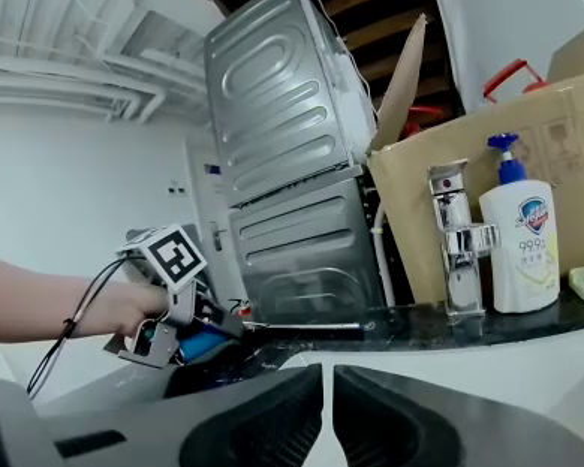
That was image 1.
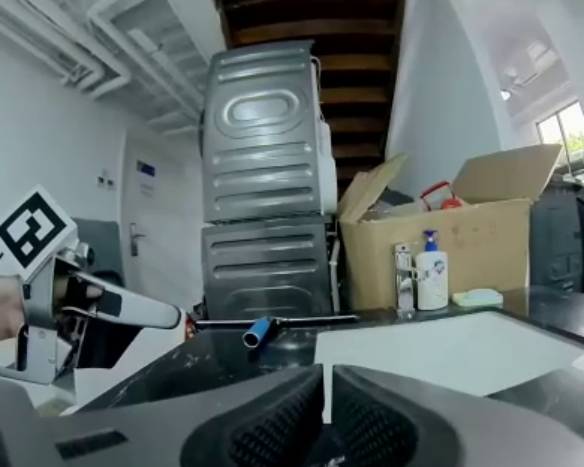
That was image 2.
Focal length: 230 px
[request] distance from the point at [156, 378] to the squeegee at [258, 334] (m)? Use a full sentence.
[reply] The distance separating the point at [156, 378] and the squeegee at [258, 334] is roughly 0.189 m.
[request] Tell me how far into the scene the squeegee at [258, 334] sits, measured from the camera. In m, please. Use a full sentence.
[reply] From the lens, the squeegee at [258, 334] is about 0.401 m away.
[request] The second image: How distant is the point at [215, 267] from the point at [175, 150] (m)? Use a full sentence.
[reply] The point at [175, 150] and the point at [215, 267] sit about 2.963 m from each other.
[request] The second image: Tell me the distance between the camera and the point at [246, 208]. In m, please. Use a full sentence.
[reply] From the lens, the point at [246, 208] is about 0.918 m away.
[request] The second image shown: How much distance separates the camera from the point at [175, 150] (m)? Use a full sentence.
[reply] Relative to the camera, the point at [175, 150] sits at a depth of 3.160 m.
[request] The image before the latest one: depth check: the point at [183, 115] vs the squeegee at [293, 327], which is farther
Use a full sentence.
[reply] Of the point at [183, 115] and the squeegee at [293, 327], the more remote from the camera is the point at [183, 115].
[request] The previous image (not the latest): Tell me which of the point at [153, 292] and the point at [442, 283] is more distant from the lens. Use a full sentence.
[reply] Seen from the camera, of the point at [153, 292] and the point at [442, 283] the further one is the point at [442, 283].
